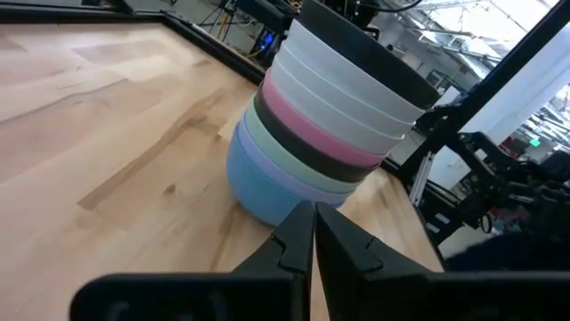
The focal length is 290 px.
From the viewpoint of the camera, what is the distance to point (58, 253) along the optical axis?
6.04 inches

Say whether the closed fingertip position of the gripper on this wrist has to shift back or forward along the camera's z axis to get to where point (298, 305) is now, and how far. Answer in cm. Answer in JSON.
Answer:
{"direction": "back", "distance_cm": 7.2}

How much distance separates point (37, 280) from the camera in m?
0.141

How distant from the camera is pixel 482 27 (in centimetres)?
300.5

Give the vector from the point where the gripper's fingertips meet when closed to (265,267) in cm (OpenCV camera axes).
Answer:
(-1.5, 0.2, -5.0)

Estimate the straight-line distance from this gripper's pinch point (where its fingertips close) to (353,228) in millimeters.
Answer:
31

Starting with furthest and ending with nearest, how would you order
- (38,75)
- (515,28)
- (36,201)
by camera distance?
(515,28)
(38,75)
(36,201)

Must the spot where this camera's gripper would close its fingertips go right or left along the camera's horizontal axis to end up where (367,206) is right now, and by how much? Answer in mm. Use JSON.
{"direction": "right", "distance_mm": 103}

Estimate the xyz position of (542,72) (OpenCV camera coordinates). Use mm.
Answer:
(1993, -708, 2227)

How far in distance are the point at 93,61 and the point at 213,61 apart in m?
0.195

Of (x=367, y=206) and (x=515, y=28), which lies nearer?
(x=367, y=206)

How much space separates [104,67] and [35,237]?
216mm

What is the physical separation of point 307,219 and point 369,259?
0.027 metres

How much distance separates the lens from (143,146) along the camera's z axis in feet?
0.810

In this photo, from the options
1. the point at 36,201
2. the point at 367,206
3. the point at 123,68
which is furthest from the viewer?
the point at 367,206

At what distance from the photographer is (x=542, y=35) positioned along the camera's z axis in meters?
0.579

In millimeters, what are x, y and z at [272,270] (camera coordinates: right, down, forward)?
(-3, 21, 58)

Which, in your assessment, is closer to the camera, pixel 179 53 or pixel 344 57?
pixel 344 57

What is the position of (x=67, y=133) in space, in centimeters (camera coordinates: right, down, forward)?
(-16.5, -2.3, 21.4)

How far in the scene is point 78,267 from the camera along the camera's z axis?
0.154 m

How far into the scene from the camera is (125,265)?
0.166 m

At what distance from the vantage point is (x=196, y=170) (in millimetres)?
260

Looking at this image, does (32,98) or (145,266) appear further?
(32,98)

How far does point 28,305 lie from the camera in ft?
0.434

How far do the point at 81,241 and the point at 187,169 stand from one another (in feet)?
0.339

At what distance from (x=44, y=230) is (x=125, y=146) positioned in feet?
0.306

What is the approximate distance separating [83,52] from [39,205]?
0.693ft
